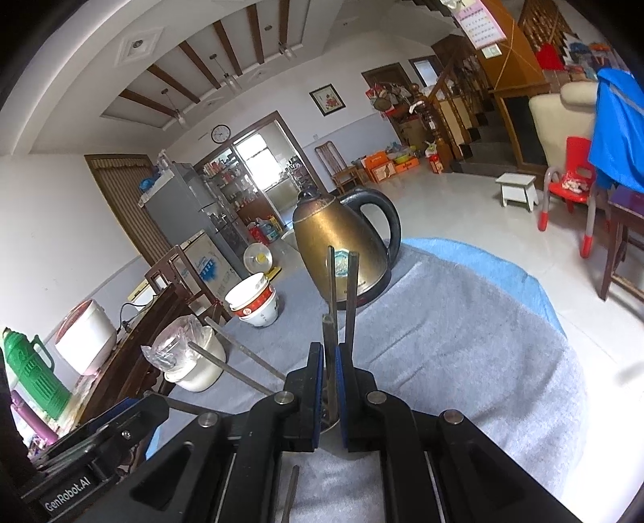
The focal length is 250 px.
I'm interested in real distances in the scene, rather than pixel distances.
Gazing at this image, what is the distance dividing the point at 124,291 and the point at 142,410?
2254mm

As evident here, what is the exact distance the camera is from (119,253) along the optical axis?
5.705 feet

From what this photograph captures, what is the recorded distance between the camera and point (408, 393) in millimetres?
279

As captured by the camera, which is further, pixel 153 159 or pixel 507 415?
pixel 153 159

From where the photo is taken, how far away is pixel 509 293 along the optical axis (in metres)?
0.28

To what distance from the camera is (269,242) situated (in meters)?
4.15

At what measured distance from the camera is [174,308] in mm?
858

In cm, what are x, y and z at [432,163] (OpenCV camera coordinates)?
(138.8, -158.1, 276.4)

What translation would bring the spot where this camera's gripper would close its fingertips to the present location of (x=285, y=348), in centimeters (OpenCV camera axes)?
(-8.5, 9.5, 36.2)

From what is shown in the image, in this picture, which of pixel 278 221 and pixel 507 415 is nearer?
pixel 507 415

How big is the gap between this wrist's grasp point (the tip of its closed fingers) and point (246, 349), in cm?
15.8

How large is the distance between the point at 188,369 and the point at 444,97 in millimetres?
3369

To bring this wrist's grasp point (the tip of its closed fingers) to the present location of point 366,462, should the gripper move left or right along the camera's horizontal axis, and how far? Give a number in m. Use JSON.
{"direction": "right", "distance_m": 0.045}

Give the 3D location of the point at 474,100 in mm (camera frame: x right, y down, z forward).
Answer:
(1898, -2356, 2079)

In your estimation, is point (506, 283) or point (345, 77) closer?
point (506, 283)

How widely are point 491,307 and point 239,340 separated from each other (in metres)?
0.58

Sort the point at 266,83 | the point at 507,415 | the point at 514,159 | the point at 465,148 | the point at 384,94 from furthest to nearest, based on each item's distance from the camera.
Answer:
the point at 384,94 → the point at 266,83 → the point at 465,148 → the point at 514,159 → the point at 507,415

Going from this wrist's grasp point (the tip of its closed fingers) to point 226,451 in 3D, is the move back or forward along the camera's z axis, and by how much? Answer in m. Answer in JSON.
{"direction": "back", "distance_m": 0.066}

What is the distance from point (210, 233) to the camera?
2.66 meters

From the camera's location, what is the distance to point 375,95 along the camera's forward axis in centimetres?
369.2

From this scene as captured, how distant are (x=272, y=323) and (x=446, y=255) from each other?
16.99 inches

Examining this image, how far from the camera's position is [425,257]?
46.9 centimetres

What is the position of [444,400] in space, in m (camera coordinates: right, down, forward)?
(0.139, 0.137, 0.243)

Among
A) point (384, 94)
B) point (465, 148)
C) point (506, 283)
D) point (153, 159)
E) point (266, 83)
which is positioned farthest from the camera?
point (384, 94)

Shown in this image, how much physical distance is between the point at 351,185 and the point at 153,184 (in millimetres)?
3298

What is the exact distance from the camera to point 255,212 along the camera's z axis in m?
4.32

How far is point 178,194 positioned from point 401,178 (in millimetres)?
3090
